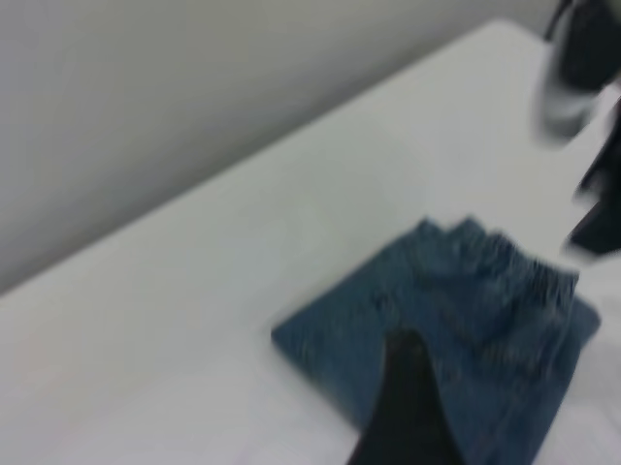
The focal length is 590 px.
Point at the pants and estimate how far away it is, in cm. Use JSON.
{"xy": [485, 320], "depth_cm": 60.6}
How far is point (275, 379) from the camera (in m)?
0.606
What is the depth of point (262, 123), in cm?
83.0
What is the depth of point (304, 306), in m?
0.606
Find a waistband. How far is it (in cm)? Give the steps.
Pixel: (524, 266)
Endpoints: (449, 232), (572, 296)
Size in the image = sqrt((572 - 449)^2 + (296 - 232)^2) = 139 px
Physical size: about 14.1 cm
Distance from the camera = focal length * physical size / size in the image = 590 * 14.1 / 139 = 59.8 cm
